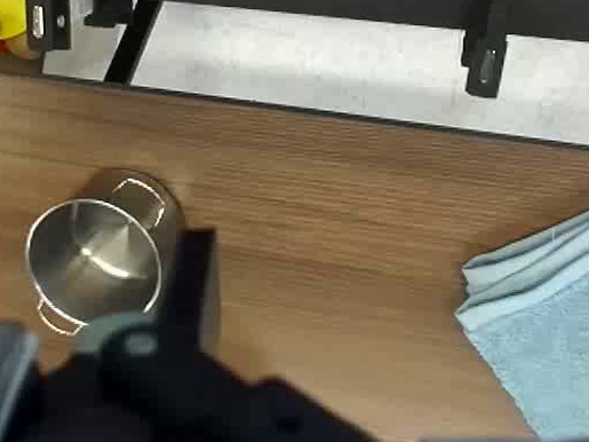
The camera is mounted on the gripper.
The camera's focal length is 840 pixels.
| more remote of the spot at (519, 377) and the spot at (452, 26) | The spot at (519, 377). |
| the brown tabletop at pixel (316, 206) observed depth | 589 mm. |
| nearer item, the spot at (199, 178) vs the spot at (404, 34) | The spot at (199, 178). |
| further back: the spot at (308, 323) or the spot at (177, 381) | The spot at (308, 323). |
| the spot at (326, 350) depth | 636 mm. |
